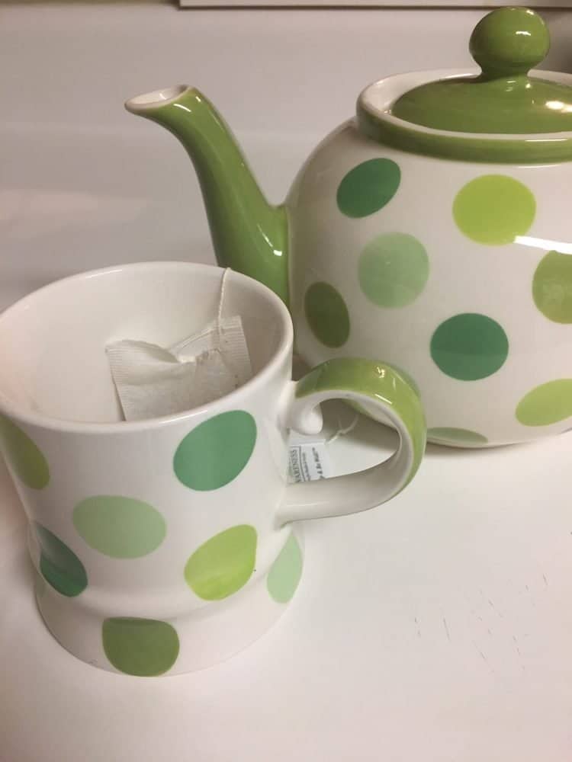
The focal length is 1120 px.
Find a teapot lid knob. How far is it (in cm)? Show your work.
Pixel: (509, 42)
Edge pixels: (473, 58), (545, 26)
Size in pixels = √((545 − 473)² + (58 − 26)²) = 79 px
Actual size ≈ 2.8 cm
Depth = focal length × actual size ÷ size in pixels = 1120 × 2.8 ÷ 79 = 39.7 cm
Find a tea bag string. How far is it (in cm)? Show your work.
Pixel: (221, 303)
Edge pixels: (219, 340), (225, 267)
Size in pixels = √((225 − 219)² + (340 − 267)²) = 73 px
Actual size ≈ 2.5 cm
Depth = focal length × actual size ÷ size in pixels = 1120 × 2.5 ÷ 73 = 38.4 cm
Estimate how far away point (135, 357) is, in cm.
39.8
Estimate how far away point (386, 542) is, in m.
0.41
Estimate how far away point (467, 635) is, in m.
0.37
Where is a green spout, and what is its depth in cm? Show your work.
Pixel: (224, 186)
Edge pixels: (168, 88), (287, 303)
Size in pixels = √((287 − 168)² + (303 − 88)²) = 246 px
Actual size ≈ 9.4 cm
Depth = focal length × actual size ÷ size in pixels = 1120 × 9.4 ÷ 246 = 42.8 cm
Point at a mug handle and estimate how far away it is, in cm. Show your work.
Pixel: (378, 406)
Edge pixels: (331, 514), (377, 363)
Size in pixels = √((377 − 331)² + (514 − 363)²) = 158 px
Actual size ≈ 4.9 cm
Depth = focal length × actual size ÷ size in pixels = 1120 × 4.9 ÷ 158 = 34.7 cm
